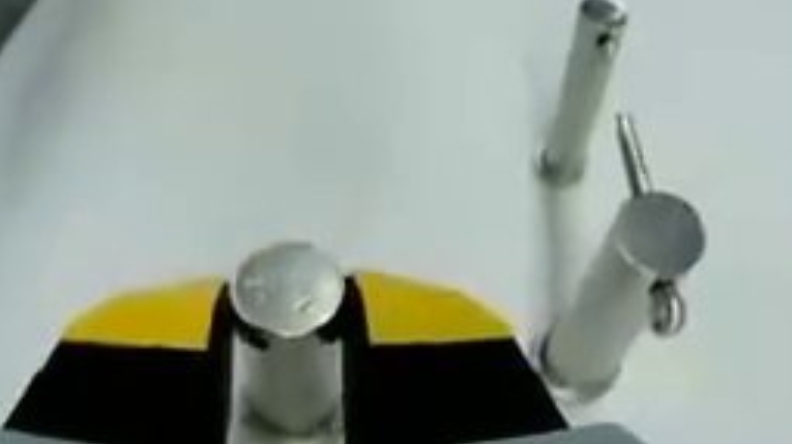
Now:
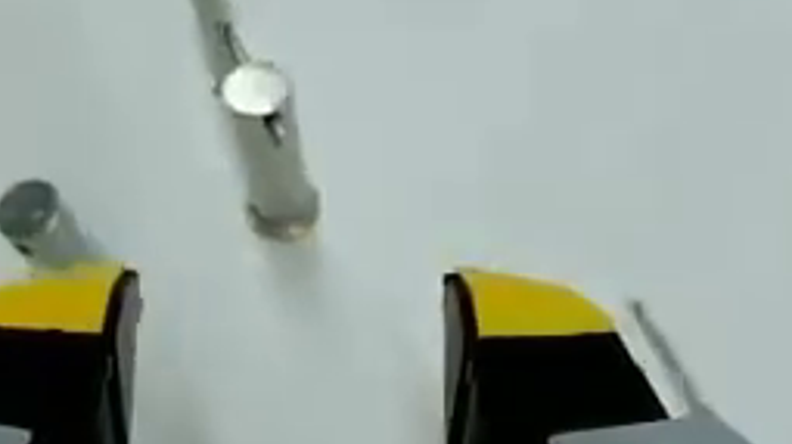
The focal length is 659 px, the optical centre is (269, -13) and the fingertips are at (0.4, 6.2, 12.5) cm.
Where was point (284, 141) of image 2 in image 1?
[673, 321]
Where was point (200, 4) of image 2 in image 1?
[579, 63]
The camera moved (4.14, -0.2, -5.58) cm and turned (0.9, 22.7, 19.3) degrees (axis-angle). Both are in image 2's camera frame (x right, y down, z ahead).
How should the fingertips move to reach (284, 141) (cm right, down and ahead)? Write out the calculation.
Match in image 1: (673, 321)
Lens distortion: too large to triangulate
Depth by eye ~ 17.8 cm
Right of the camera = (x - centre x) * depth / focal length = (284 - 269) * 17.8 / 659 = 0.4 cm
Down from the camera = (y - centre y) * depth / focal length = (141 - (-13)) * 17.8 / 659 = 4.2 cm
Offset = (right, down, depth) - fingertips = (0.4, 4.2, 17.8) - (0.4, 6.2, 12.5) = (0.0, -2.0, 5.3) cm
Is that point where the fingertips would close? no
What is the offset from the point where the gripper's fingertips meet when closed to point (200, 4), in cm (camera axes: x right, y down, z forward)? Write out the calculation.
Match in image 1: (579, 63)
Lens distortion: too large to triangulate
Depth by eye ~ 23.7 cm
Right of the camera = (x - centre x) * depth / focal length = (200 - 269) * 23.7 / 659 = -2.5 cm
Down from the camera = (y - centre y) * depth / focal length = (4 - (-13)) * 23.7 / 659 = 0.6 cm
Offset = (right, down, depth) - fingertips = (-2.5, 0.6, 23.7) - (0.4, 6.2, 12.5) = (-2.9, -5.6, 11.2) cm
Is that point where the fingertips would close? no
